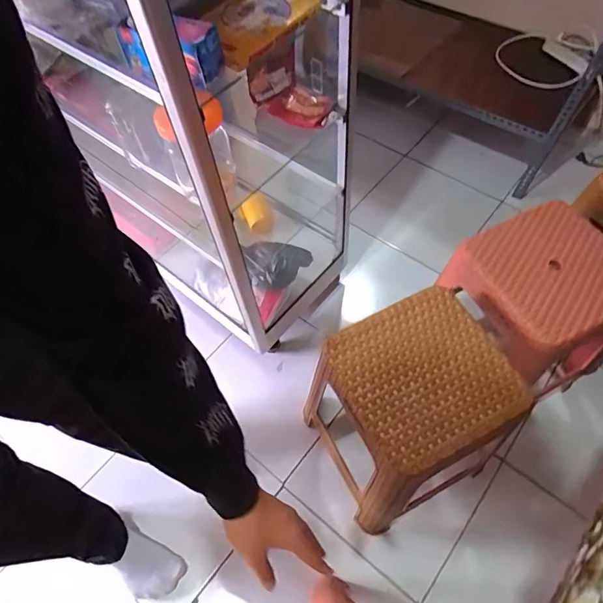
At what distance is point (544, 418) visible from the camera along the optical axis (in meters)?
1.134

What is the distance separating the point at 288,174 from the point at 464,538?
1213 millimetres

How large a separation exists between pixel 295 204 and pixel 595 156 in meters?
1.223

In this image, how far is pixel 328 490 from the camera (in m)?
1.093

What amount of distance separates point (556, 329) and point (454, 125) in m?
1.245

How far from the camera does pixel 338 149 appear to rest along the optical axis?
990mm

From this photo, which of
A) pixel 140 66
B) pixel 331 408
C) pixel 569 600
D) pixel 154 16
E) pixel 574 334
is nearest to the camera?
pixel 569 600

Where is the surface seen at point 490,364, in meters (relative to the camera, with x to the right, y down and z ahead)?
(0.330, 0.111, 0.767)

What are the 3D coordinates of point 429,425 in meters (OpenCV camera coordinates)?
(0.212, 0.205, 0.725)

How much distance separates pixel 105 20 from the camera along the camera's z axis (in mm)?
700

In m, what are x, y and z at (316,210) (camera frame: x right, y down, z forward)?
(0.054, -0.325, 1.555)

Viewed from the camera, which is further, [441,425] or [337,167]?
[337,167]

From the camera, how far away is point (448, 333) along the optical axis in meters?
0.803

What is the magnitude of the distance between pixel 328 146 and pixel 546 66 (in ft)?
3.606

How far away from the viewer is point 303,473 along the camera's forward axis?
1121 millimetres

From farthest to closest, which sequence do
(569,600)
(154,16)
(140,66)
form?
(140,66) > (154,16) > (569,600)

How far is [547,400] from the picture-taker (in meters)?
1.145

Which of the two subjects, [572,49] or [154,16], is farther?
[572,49]

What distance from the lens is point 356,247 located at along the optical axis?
62.74 inches

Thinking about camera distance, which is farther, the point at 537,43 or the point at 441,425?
the point at 537,43

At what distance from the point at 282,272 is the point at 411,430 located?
555mm

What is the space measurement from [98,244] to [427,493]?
0.873 metres

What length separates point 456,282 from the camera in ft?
3.143
